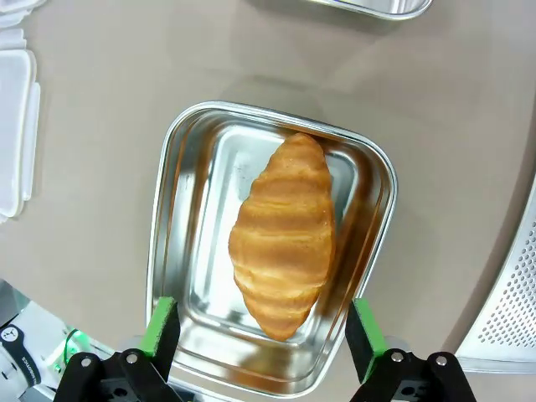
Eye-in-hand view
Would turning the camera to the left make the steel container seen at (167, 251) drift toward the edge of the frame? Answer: no
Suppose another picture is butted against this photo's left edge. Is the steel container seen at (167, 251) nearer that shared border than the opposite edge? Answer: yes
